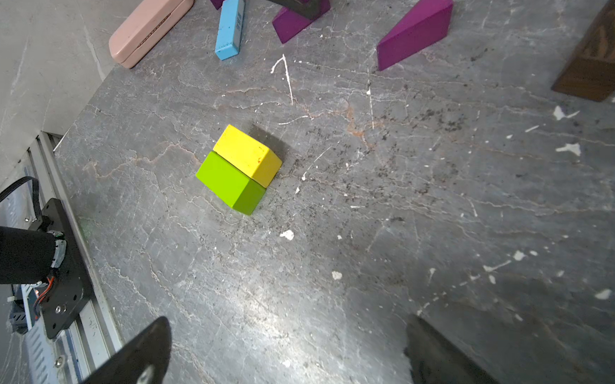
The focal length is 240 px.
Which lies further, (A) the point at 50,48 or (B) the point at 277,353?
(A) the point at 50,48

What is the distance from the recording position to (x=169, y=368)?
20.9 cm

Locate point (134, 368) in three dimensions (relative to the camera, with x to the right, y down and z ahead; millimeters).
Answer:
(-53, 50, 69)

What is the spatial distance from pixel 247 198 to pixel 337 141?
0.094 m

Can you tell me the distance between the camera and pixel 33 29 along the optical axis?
15.32 inches

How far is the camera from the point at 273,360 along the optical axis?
0.596ft

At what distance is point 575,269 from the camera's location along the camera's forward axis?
5.68 inches

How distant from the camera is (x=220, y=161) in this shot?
219mm

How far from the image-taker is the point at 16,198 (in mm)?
402

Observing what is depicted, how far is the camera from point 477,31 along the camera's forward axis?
0.203m

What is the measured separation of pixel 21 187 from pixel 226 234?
18.94 inches

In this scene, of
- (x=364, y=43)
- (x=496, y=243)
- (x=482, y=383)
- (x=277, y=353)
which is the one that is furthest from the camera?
(x=364, y=43)

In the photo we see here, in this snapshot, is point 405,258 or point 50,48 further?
point 50,48

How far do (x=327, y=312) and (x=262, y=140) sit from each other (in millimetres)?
163

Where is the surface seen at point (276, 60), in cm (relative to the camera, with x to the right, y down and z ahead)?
(-3.7, -14.2, 27.3)

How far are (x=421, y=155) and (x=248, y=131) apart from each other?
0.170 m

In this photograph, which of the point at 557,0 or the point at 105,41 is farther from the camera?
the point at 105,41

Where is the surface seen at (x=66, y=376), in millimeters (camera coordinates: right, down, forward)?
(-264, 189, 244)

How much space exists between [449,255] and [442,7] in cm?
17.1

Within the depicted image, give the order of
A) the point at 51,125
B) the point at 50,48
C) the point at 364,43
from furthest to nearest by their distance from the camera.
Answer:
the point at 51,125
the point at 50,48
the point at 364,43

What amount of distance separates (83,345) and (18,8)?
517mm

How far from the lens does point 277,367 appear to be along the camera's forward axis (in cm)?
17.9

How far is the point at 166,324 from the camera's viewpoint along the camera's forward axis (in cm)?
8.8
